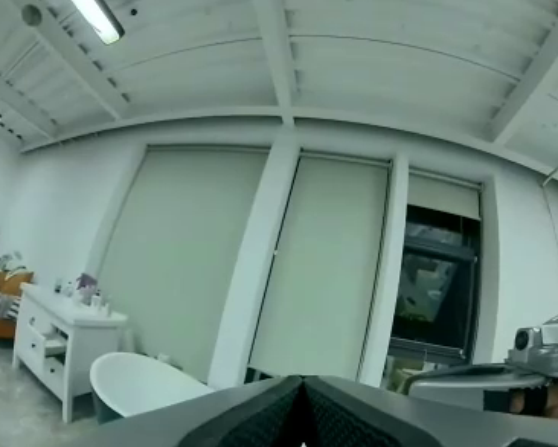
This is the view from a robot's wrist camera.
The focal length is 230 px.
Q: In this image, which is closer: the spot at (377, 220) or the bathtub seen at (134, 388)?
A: It looks like the bathtub seen at (134, 388) is nearer.
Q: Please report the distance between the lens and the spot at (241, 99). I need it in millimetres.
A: About 2001 mm.
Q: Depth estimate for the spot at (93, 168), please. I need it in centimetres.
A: The camera is 248.1 cm from the spot at (93, 168).
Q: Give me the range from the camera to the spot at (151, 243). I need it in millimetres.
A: 2064 mm, roughly.
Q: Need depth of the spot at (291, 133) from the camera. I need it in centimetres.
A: The spot at (291, 133) sits about 199.3 cm away.
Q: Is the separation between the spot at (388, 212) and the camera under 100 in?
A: yep
